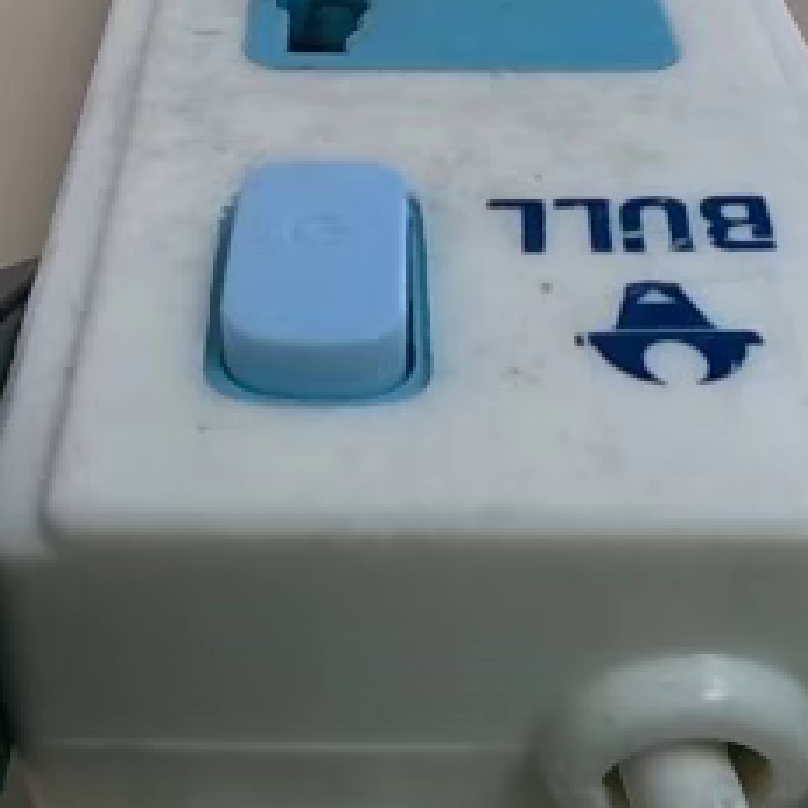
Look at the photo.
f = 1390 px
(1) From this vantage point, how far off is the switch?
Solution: It's roughly 7.7 cm from the lens.
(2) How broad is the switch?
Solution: My estimate is 1.1 cm.
